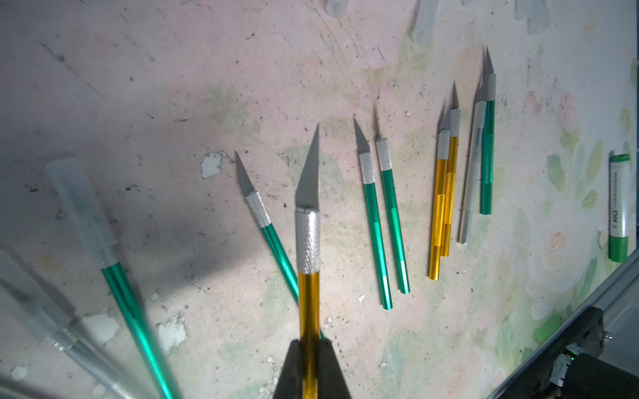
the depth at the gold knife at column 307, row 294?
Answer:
8.1 centimetres
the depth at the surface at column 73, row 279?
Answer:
10.5 centimetres
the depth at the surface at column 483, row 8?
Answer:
20.0 centimetres
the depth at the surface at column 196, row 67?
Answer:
12.0 centimetres
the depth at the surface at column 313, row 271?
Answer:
8.1 centimetres
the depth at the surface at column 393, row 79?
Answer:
17.0 centimetres
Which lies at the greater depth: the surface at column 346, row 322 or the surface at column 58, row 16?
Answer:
the surface at column 346, row 322
